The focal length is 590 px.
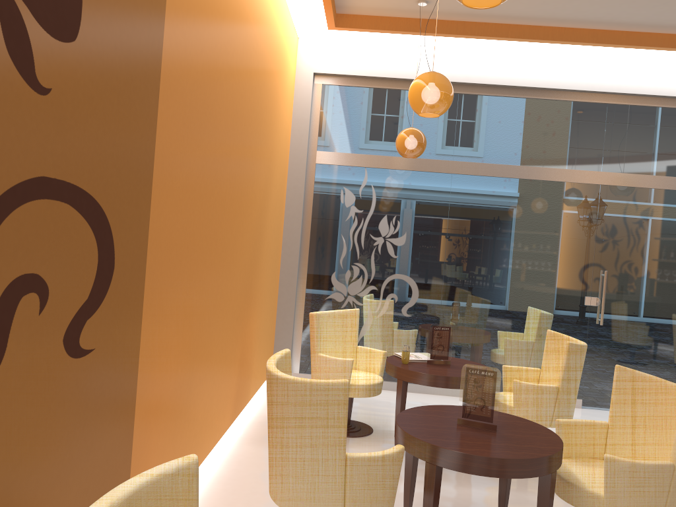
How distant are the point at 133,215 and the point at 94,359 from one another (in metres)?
0.60

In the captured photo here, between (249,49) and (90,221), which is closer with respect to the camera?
(90,221)

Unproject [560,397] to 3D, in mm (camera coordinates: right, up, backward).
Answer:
(1672, -1081, -4407)

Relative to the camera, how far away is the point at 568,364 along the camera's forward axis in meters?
4.38

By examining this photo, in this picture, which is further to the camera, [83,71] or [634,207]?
[634,207]

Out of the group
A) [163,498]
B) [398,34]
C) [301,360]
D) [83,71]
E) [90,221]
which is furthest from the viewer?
[301,360]

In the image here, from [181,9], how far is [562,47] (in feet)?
15.7

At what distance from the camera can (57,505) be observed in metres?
1.97

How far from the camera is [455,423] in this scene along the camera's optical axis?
3.20 metres

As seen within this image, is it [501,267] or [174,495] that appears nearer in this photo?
[174,495]

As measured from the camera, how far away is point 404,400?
4.59 metres

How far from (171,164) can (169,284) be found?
1.96ft

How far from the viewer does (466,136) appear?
656 centimetres

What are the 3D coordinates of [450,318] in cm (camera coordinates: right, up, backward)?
(127, -73, -659)

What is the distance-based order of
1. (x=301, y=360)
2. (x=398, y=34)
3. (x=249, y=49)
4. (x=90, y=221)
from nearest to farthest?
1. (x=90, y=221)
2. (x=249, y=49)
3. (x=398, y=34)
4. (x=301, y=360)

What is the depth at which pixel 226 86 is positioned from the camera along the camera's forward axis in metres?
3.69

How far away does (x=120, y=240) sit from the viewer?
90.6 inches

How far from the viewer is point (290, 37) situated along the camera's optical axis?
6.02 m

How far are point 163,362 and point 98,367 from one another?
0.73m

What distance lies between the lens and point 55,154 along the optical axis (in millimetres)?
1784

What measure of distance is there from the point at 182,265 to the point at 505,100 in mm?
4710

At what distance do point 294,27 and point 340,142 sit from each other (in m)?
1.31

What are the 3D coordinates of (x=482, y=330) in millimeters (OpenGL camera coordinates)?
(1620, -864, -6576)
